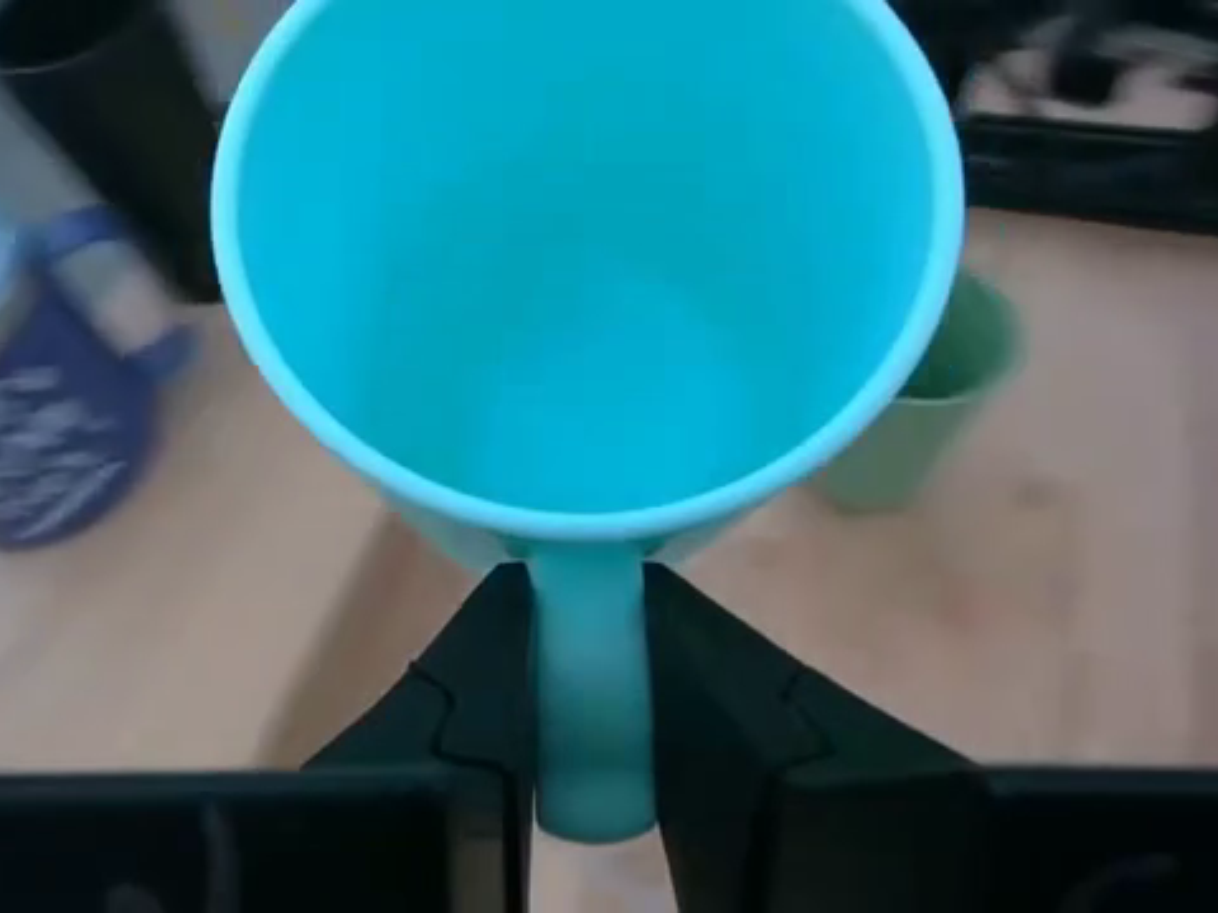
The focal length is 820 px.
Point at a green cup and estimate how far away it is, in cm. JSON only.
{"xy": [871, 480], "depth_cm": 39.9}
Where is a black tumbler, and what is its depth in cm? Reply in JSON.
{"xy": [87, 62], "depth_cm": 28.2}
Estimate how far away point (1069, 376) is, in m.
0.467
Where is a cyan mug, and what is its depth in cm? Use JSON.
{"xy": [589, 211], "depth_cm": 14.4}
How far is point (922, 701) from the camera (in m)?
0.387
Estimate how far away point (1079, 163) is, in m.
0.522
